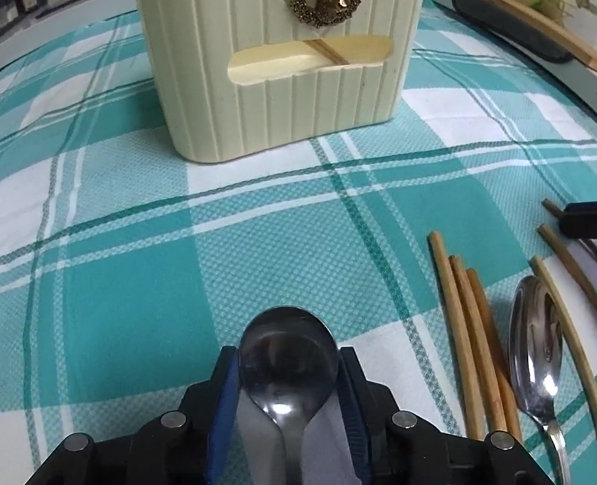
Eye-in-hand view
Tell me the distance from the camera to the surface at (255, 132). Round it. 0.18 m.
What distance separates the surface at (11, 257) from the camera? Round it. 0.14 m.
Need the farther of the surface at (297, 25) and the surface at (444, 60) from the camera. The surface at (444, 60).
How far off is the surface at (261, 183) from whoever took this picture? Round it. 0.17 m.
How far away from the viewer does the surface at (391, 252) sit? Round it. 0.15 m.
I'd like the distance from the camera to the surface at (142, 186). Round it. 0.17 m.
Distance between the surface at (391, 252) and the surface at (255, 132) please
Round it. 0.10 m.
